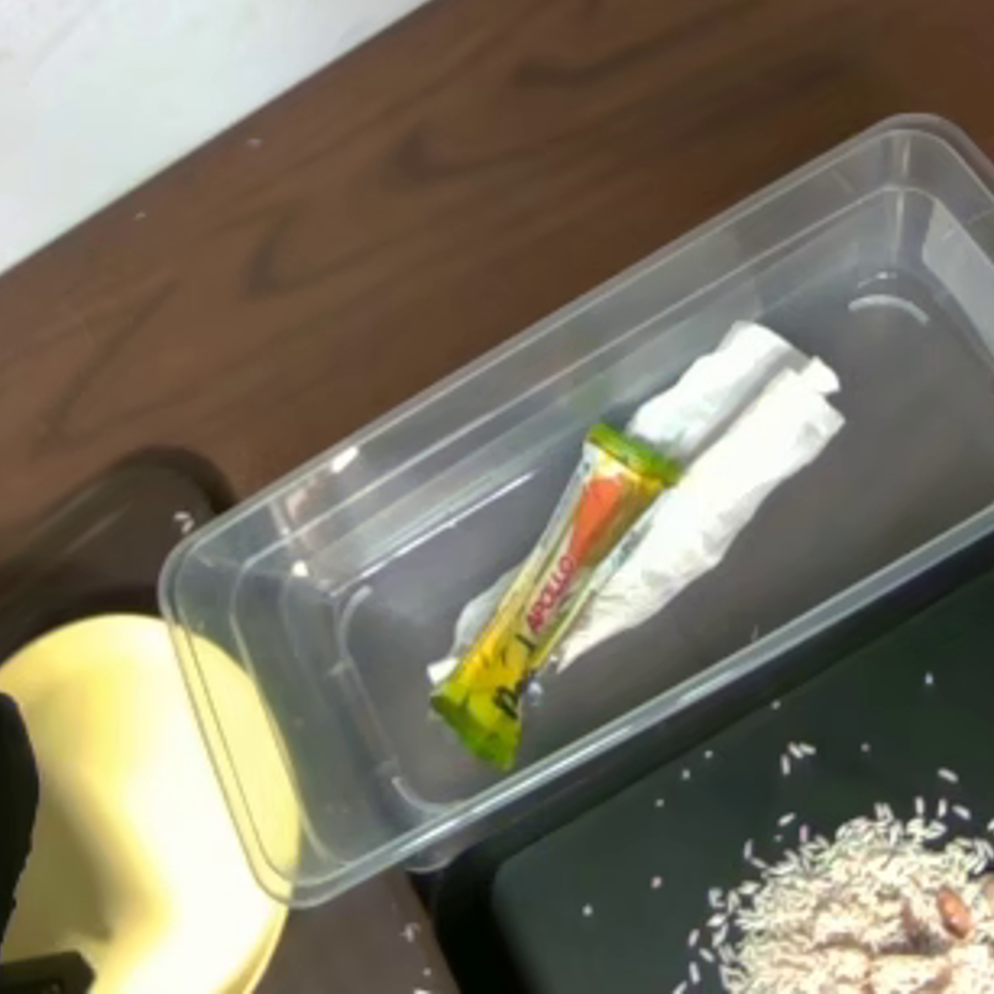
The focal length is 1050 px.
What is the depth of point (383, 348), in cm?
49.7
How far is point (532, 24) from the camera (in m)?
0.53
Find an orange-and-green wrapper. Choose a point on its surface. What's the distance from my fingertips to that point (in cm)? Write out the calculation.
Where the fingertips would meet: pixel (535, 791), depth ~ 9.5 cm
Orange-and-green wrapper: pixel (623, 477), depth ~ 42.3 cm
Ahead = object depth - fingertip depth = 42.3 - 9.5 = 32.8 cm
Right of the fingertips ~ 3.5 cm
Down from the fingertips ~ -0.6 cm
Total distance = sqrt(ahead**2 + right**2 + down**2) = sqrt(32.8**2 + 3.5**2 + (-0.6)**2) = 33.0 cm
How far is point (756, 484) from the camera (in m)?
0.41
